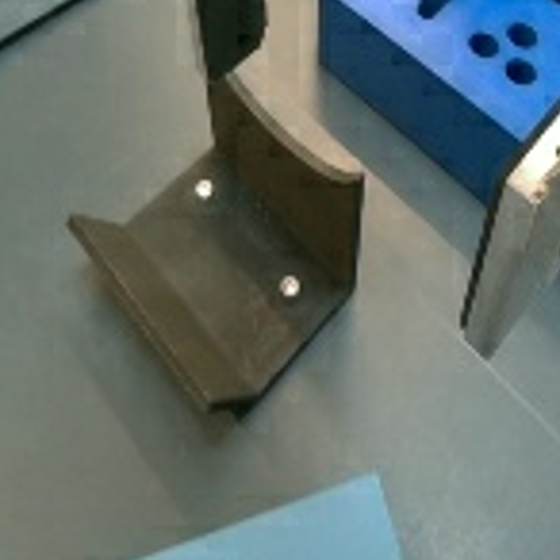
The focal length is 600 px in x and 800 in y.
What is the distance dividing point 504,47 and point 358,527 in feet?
0.769

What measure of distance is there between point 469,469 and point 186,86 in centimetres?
27.1

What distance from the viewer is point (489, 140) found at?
0.342 meters

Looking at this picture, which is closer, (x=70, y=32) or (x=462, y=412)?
(x=462, y=412)

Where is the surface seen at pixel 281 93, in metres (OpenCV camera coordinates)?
(0.002, -0.098, 0.419)

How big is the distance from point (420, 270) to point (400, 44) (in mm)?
105

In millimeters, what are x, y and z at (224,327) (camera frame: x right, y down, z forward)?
(-30, 20, 331)

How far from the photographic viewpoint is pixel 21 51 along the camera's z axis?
0.449m

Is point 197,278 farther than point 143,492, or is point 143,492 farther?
point 197,278

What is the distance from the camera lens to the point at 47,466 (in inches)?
12.14

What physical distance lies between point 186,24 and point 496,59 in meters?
0.230

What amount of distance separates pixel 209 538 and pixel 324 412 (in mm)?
79

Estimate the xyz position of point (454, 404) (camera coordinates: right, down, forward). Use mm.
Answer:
(93, 50, 313)

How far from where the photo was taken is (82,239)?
0.324m

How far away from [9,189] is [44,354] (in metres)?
0.100

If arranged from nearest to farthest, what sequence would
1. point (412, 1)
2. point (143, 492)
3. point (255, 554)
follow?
point (255, 554)
point (143, 492)
point (412, 1)

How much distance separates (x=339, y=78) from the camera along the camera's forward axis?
16.67 inches

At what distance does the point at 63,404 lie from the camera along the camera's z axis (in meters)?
0.322

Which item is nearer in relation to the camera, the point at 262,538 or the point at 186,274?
the point at 262,538

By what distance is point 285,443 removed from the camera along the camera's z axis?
308 mm

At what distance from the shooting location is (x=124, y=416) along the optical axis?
0.318m

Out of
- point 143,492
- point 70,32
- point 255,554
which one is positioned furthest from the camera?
point 70,32

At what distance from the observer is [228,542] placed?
10.56 inches
